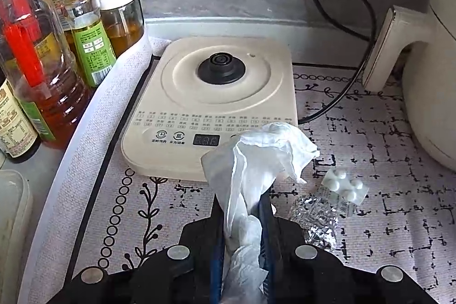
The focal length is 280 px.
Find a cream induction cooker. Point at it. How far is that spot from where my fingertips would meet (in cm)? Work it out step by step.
Where the fingertips would meet: at (238, 202), depth ≈ 13.1 cm
Cream induction cooker: at (210, 90), depth ≈ 30.8 cm
Forward = object depth - fingertip depth = 30.8 - 13.1 = 17.7 cm
Right of the fingertips ≈ -3.1 cm
Down from the fingertips ≈ -7.7 cm
Total distance = √(forward² + right² + down²) = √(17.7² + (-3.1)² + (-7.7)²) = 19.5 cm
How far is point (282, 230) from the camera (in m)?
0.089
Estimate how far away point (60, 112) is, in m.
0.259
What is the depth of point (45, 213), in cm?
19.3
